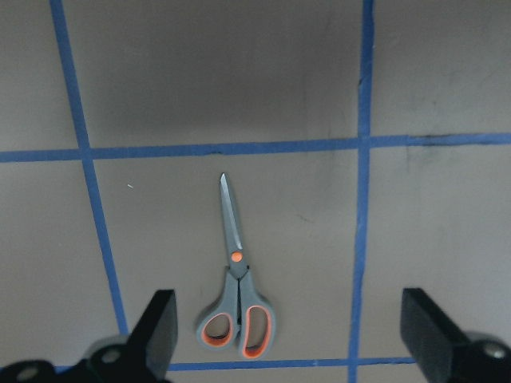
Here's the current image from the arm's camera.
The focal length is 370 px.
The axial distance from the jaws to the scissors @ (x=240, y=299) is 19.1 cm.
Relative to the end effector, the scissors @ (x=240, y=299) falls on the left.
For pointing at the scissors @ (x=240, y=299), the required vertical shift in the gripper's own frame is down.
